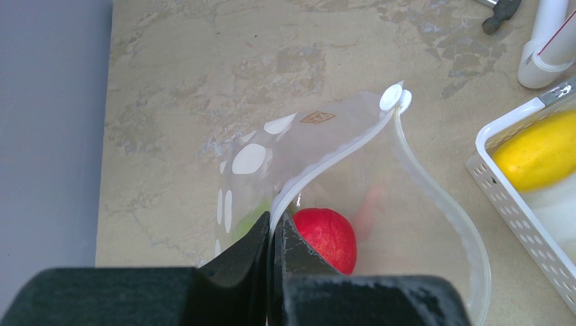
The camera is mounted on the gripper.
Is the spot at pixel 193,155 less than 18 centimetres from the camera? no
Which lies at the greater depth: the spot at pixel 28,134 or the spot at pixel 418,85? the spot at pixel 28,134
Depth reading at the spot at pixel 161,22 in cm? about 51.7 centimetres
